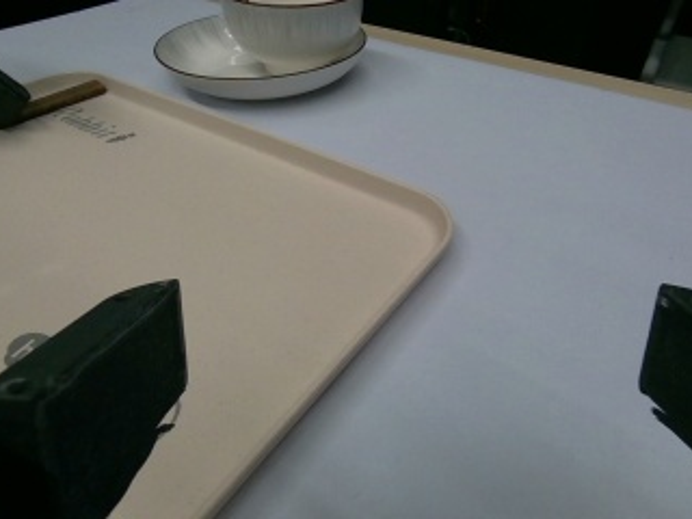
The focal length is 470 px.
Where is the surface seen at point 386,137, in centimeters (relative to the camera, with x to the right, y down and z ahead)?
(2.8, -8.6, 32.8)

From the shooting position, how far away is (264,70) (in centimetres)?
40.8

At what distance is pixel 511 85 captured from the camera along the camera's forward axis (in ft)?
1.252

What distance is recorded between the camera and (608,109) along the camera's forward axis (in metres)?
0.348

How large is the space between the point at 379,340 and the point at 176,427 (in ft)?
0.285

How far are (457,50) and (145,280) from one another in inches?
13.94

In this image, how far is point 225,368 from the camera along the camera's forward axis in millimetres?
195

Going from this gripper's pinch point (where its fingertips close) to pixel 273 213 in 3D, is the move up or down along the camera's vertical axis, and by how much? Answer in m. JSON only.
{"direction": "up", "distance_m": 0.035}

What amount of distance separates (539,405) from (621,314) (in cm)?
6.7

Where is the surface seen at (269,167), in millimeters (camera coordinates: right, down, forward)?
(-48, -59, 301)

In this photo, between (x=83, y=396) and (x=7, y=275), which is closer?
(x=83, y=396)

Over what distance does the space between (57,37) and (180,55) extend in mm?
195

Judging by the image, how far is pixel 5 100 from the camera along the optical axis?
33.6cm

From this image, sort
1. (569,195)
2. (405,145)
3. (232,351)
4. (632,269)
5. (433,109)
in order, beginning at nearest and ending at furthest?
1. (232,351)
2. (632,269)
3. (569,195)
4. (405,145)
5. (433,109)

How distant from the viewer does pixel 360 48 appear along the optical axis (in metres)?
0.377

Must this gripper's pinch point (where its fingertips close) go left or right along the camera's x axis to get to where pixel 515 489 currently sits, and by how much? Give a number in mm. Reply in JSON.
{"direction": "right", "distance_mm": 44}

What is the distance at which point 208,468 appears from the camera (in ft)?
0.544

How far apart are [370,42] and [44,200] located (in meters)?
0.324

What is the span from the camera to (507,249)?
24.1 centimetres

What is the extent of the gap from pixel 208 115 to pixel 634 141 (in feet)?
0.978

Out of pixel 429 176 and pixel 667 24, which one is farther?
pixel 667 24

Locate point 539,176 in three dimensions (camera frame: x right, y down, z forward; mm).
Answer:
(121, -52, 288)

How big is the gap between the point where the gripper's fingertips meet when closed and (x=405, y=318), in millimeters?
102

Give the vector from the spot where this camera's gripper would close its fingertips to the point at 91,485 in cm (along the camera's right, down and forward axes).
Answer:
(-4.8, 2.2, -4.7)

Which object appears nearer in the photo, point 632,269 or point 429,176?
point 632,269

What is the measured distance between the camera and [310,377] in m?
0.190

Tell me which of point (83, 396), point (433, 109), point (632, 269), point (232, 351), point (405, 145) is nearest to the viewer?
point (83, 396)
